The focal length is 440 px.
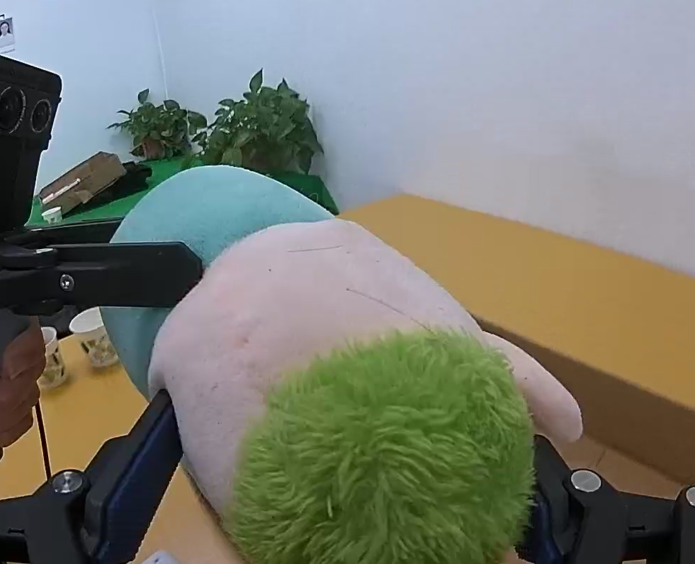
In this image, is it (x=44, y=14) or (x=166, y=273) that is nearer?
(x=166, y=273)

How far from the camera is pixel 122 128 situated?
2.03 meters

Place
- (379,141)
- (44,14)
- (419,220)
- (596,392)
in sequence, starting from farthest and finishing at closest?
(44,14)
(379,141)
(419,220)
(596,392)

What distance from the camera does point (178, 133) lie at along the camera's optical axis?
1994 millimetres

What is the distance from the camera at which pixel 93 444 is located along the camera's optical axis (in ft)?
1.37

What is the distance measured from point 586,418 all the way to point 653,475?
0.11m

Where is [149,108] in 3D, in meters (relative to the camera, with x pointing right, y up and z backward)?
(-1.033, 0.912, -1.994)

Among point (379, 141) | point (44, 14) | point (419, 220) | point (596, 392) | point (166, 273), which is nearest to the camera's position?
point (166, 273)

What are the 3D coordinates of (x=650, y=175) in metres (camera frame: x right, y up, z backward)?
(0.577, 0.196, -0.664)

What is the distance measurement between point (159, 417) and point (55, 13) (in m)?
2.47

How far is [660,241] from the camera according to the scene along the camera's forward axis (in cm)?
69.0

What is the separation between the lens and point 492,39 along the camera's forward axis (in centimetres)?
79.1

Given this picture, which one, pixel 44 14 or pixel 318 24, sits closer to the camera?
pixel 318 24

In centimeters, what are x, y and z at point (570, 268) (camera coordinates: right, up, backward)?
(40.2, 2.2, -71.2)

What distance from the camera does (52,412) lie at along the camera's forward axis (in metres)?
0.46

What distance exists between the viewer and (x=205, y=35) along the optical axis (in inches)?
62.09

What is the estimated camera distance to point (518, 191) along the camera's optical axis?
0.90m

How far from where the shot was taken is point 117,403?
0.48 m

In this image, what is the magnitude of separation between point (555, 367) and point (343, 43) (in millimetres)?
1039

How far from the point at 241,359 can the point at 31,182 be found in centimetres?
14.3

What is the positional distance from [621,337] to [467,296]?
251 millimetres

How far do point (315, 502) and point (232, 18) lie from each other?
1.75 m

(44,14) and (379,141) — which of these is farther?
(44,14)
